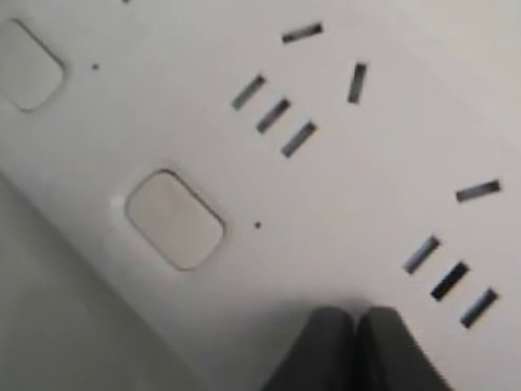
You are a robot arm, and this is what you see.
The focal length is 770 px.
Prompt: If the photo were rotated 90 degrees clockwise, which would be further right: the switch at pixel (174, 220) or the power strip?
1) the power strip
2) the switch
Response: 1

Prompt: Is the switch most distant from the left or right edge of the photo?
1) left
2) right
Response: 2

